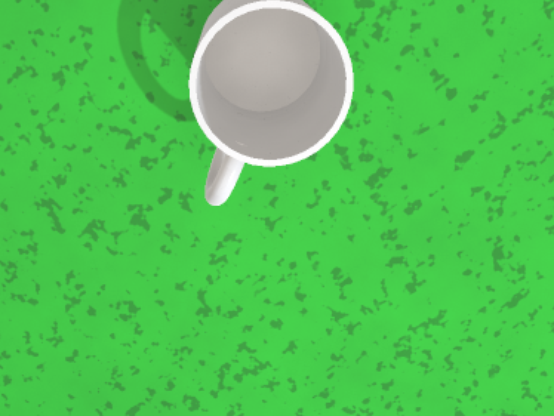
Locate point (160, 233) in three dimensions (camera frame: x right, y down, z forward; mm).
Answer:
(-71, 15, 452)

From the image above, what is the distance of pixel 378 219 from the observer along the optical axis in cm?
45.7

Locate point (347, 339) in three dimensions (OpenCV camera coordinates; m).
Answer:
(0.045, 0.085, 0.483)

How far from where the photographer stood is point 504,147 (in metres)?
0.45

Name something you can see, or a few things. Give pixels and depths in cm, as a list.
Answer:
- mug (267, 83): 42.3 cm

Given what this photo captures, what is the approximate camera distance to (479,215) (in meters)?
0.46

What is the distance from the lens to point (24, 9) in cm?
40.6

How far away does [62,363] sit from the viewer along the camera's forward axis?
478mm

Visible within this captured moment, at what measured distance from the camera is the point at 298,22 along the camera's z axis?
41.4 centimetres

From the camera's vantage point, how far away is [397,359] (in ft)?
1.61

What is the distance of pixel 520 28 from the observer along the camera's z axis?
426 mm
